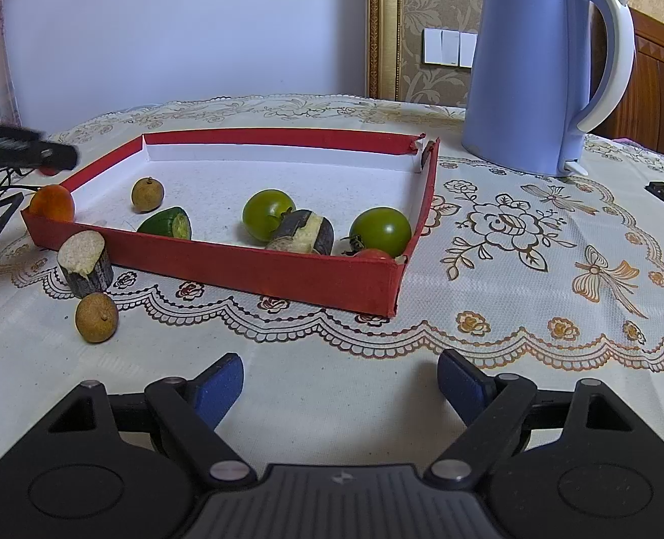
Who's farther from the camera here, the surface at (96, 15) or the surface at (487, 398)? surface at (96, 15)
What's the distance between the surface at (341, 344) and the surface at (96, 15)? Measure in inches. 47.1
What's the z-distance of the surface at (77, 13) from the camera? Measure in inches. 29.1
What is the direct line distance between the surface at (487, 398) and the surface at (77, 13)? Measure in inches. 51.6
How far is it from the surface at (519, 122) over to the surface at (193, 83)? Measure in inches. 34.6
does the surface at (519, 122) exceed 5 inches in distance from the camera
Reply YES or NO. YES.
